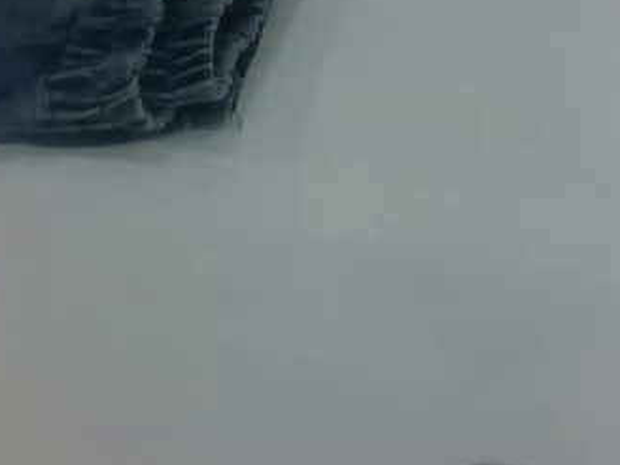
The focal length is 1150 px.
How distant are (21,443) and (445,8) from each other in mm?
282

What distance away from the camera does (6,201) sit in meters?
0.49

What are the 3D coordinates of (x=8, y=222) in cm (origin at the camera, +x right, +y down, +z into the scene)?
(-12.6, -0.4, 48.6)

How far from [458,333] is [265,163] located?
11.5 centimetres

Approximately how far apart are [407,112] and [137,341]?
161 millimetres

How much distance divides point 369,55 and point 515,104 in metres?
0.07

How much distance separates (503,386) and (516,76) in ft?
0.52

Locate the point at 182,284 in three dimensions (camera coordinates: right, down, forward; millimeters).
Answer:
(-52, 21, 468)

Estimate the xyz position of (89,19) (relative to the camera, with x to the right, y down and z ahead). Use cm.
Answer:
(-9.1, -8.8, 48.0)

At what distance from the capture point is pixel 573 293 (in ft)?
1.53

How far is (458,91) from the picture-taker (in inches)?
20.68

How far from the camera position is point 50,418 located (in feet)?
1.43

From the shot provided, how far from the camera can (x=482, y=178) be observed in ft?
1.63

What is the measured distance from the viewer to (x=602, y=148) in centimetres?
50.7

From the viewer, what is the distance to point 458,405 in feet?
1.44

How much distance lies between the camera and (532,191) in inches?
19.45

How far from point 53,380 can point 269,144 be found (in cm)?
14.0

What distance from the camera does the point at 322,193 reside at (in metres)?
0.49
